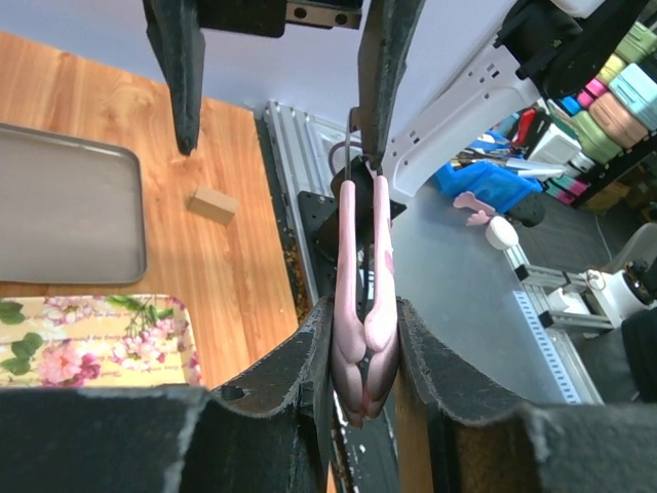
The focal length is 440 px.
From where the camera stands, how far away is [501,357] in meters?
0.694

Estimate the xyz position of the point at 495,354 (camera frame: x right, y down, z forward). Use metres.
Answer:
(0.269, 0.175, 0.692)

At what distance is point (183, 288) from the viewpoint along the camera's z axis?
1.582 ft

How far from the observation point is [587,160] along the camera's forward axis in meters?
3.680

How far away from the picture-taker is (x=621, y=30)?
0.377 metres

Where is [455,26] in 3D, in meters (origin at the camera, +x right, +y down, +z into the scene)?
(0.213, -0.369, 0.727)

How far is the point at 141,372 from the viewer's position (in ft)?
1.332

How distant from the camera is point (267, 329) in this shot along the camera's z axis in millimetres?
505

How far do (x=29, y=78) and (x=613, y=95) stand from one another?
4.096 meters

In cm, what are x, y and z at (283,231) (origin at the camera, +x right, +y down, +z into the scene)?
(-6.1, -2.1, 63.6)

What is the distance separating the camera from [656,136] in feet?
11.327

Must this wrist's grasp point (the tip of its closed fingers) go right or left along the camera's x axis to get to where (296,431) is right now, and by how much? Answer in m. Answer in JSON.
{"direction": "left", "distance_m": 0.016}

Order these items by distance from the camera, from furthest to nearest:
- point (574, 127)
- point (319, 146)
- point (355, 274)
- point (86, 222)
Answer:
point (574, 127) > point (319, 146) > point (86, 222) > point (355, 274)

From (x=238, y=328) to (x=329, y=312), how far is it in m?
0.383

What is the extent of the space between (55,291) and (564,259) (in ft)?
10.816

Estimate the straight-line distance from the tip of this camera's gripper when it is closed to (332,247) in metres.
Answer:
0.451

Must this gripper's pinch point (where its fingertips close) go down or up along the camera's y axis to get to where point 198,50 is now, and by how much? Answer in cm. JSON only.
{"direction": "up", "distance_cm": 9.1}

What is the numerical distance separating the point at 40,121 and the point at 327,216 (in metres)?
0.360

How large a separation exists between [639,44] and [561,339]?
3672 millimetres

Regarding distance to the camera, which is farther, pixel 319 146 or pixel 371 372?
pixel 319 146

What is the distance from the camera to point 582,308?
3.072 feet

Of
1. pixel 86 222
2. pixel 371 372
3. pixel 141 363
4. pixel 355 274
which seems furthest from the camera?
pixel 86 222

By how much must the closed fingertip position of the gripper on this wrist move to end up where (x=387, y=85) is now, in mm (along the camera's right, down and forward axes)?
(10, -82, 24)

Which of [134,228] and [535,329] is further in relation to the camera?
[535,329]

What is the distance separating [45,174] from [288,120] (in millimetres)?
400

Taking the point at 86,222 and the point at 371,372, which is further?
the point at 86,222

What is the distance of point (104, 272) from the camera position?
44.6 centimetres
